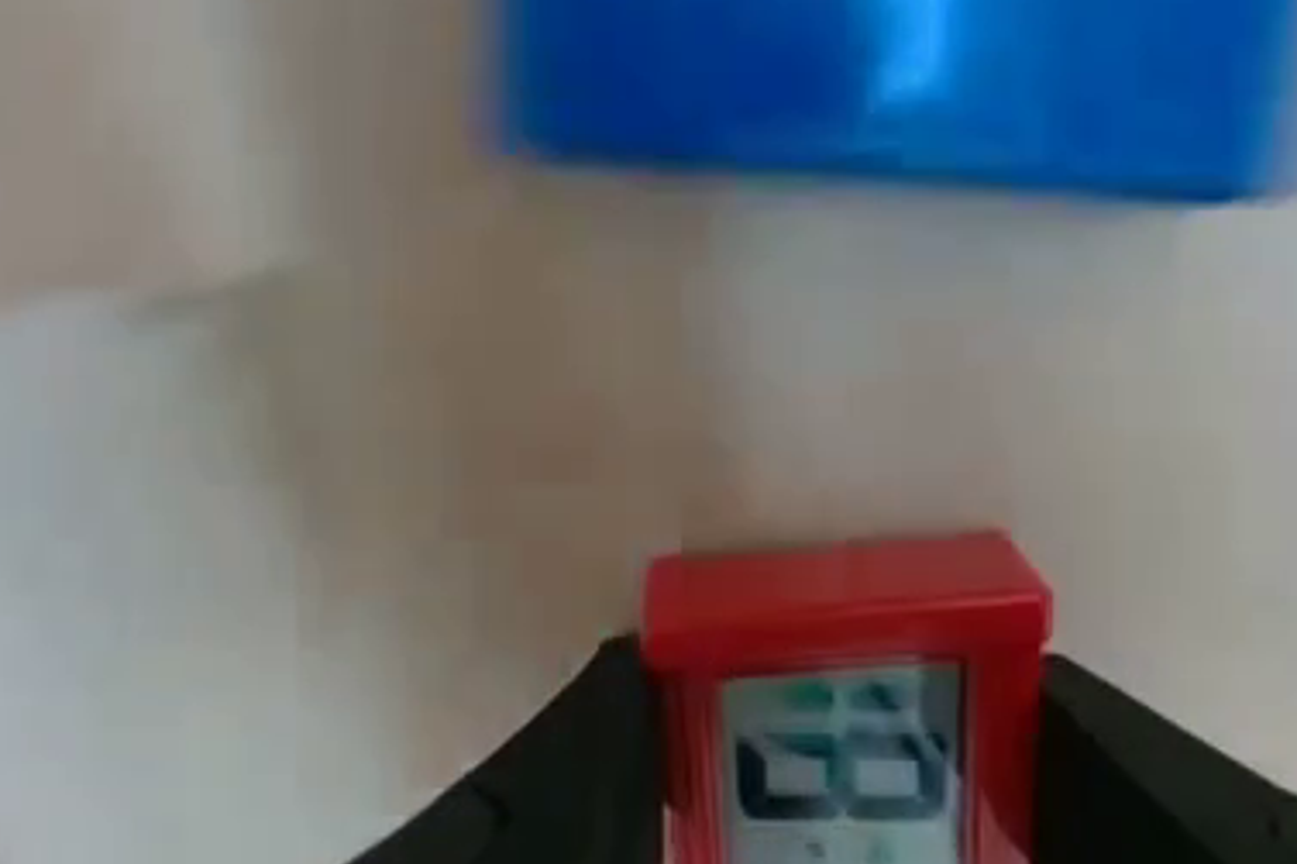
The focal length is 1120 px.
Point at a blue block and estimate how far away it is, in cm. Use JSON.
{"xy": [1006, 32], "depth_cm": 8.4}
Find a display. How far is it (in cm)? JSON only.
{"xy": [841, 738], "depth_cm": 9.6}
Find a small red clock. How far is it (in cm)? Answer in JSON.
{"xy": [848, 655], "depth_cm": 9.3}
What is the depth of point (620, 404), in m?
0.108
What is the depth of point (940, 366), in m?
0.110
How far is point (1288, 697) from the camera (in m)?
0.125
